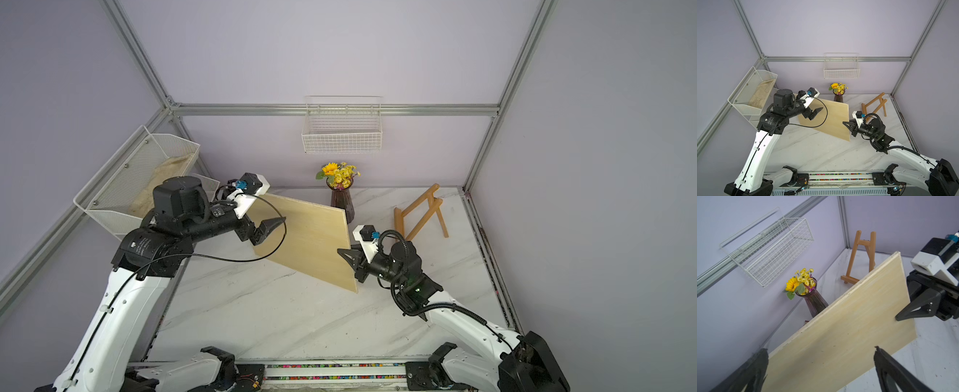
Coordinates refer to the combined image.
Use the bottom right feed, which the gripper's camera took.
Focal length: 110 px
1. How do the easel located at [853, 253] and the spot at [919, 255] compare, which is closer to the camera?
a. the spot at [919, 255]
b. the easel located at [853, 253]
a
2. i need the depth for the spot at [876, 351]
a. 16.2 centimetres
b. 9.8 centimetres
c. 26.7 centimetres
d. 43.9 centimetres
b
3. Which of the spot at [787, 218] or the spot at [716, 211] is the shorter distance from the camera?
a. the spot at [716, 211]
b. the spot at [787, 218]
a
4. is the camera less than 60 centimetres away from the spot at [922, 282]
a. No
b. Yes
b
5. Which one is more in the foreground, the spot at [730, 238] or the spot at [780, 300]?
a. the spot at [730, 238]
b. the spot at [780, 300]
a
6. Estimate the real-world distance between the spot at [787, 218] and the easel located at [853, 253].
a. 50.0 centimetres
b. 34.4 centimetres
b
